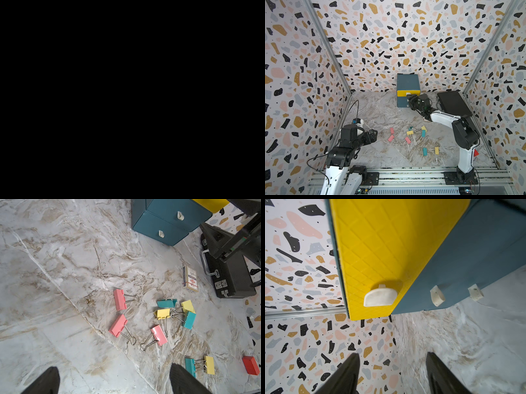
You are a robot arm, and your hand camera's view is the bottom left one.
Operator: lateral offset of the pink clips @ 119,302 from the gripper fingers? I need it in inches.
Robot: 0.5in to the right.
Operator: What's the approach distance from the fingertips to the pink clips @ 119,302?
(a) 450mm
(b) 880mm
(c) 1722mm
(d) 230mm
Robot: d
